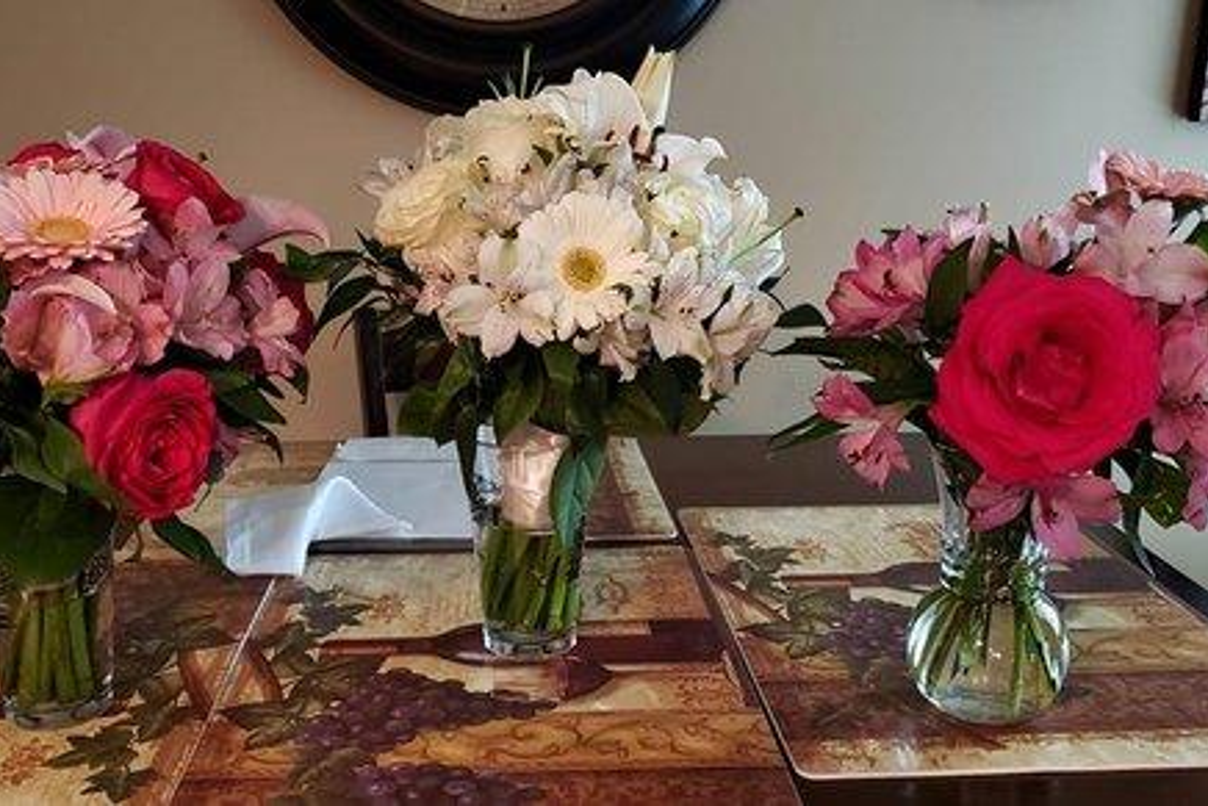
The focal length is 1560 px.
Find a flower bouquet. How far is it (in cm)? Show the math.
Location: (561, 308)
Endpoints: (494, 652), (599, 76)
Apparent span = √((599 - 494)² + (652 - 76)²) = 585 px
Physical span ≈ 40.0 cm
Depth = focal length × physical span / apparent span = 1560 × 40.0 / 585 = 106.7 cm
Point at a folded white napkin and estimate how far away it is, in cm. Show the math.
Location: (350, 505)
Endpoints: (225, 538), (458, 475)
Apparent span = √((458 - 225)² + (538 - 475)²) = 241 px
Physical span ≈ 23.0 cm
Depth = focal length × physical span / apparent span = 1560 × 23.0 / 241 = 148.9 cm
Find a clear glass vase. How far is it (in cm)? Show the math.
Location: (987, 621)
Endpoints: (937, 458), (998, 724)
Apparent span = √((998 - 937)² + (724 - 458)²) = 273 px
Physical span ≈ 19.1 cm
Depth = focal length × physical span / apparent span = 1560 × 19.1 / 273 = 109.1 cm
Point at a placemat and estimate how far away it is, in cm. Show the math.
Location: (608, 511)
Endpoints: (214, 488), (669, 511)
Apparent span = √((669 - 214)² + (511 - 488)²) = 456 px
Physical span ≈ 45.6 cm
Depth = focal length × physical span / apparent span = 1560 × 45.6 / 456 = 156.0 cm
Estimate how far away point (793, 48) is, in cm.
211.6
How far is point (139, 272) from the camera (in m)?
0.97
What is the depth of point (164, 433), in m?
0.96
